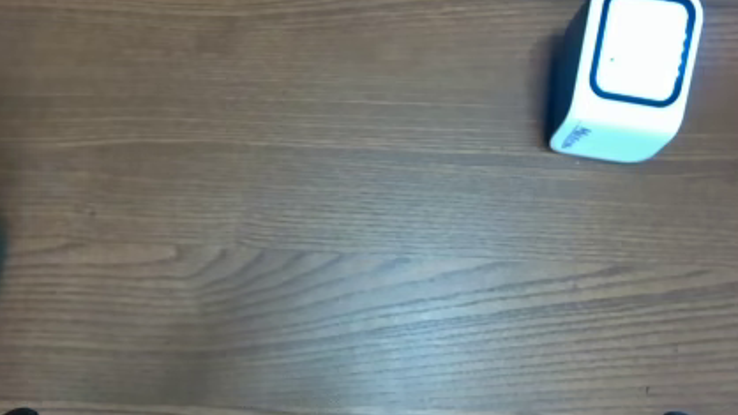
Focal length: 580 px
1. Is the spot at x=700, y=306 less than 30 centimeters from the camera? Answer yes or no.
No
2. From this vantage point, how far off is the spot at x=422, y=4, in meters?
Estimated at 0.536 meters.
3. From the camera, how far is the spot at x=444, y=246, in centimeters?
Maybe 47.5 centimeters.
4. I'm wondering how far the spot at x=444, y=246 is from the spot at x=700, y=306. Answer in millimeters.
Close to 220 millimeters.
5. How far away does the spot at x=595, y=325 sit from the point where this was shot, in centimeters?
The camera is 47.0 centimeters from the spot at x=595, y=325.
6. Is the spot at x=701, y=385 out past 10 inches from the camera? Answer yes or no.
Yes
